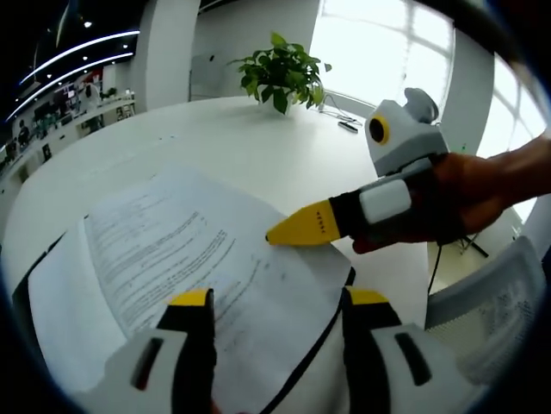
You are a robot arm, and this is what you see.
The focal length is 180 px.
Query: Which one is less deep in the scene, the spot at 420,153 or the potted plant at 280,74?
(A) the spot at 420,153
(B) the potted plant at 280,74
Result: A
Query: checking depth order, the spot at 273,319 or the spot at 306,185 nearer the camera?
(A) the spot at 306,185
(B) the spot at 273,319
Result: B
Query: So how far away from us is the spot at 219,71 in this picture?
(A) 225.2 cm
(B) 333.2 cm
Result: A
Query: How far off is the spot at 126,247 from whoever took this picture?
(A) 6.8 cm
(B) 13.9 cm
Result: B
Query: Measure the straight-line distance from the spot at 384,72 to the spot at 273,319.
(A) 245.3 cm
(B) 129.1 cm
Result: A
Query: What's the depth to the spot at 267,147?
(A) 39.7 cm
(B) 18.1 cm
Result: A
